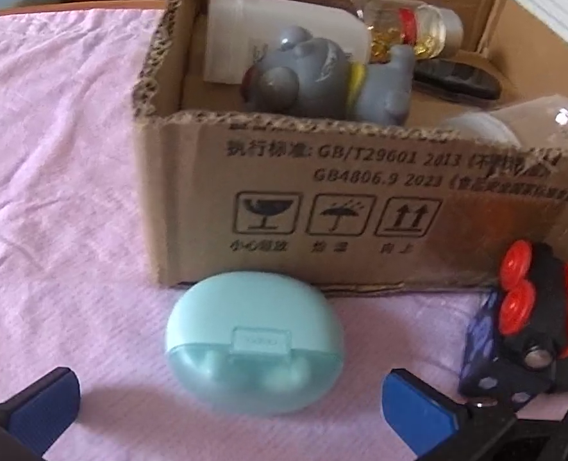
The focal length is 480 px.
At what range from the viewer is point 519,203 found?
0.157 meters

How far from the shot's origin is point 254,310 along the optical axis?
5.97 inches

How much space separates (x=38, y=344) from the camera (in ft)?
0.493

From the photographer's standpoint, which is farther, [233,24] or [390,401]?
[233,24]

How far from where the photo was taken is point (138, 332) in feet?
0.530

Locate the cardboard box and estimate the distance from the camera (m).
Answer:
(365,208), 0.152 m

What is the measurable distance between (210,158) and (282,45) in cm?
8.8

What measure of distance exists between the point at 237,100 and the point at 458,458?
0.198 metres

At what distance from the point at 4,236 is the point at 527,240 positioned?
0.706ft

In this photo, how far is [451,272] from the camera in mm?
183

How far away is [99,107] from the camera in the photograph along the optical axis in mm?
247

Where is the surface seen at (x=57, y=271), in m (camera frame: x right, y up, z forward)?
(-0.088, -0.016, 0.172)

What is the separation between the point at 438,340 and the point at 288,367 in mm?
72

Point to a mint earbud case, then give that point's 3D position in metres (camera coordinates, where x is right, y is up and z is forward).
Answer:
(254, 346), at (-0.009, -0.035, 0.143)

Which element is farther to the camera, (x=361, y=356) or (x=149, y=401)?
(x=361, y=356)

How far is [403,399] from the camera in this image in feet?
0.404

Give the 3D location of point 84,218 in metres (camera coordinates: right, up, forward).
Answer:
(-0.085, 0.006, 0.192)

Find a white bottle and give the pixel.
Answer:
(275, 29)

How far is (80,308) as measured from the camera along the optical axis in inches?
6.43

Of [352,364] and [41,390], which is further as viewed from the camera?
[352,364]
